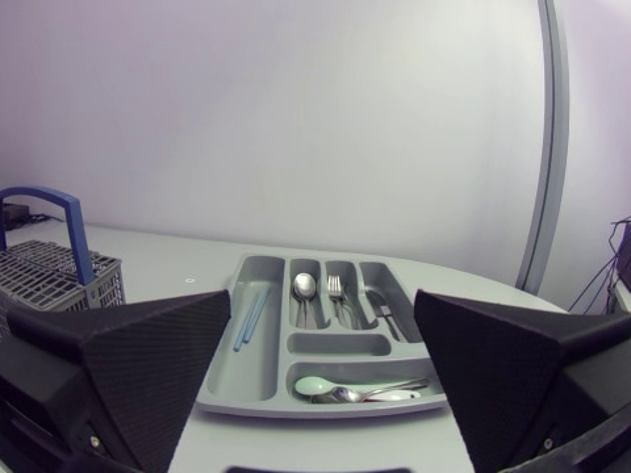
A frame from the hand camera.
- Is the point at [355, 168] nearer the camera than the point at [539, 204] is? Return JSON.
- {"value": false}
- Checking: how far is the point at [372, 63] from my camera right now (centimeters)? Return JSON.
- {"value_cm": 68.1}
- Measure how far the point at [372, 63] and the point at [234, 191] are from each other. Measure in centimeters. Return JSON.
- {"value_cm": 50.4}
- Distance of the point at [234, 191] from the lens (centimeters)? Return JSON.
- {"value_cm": 78.0}
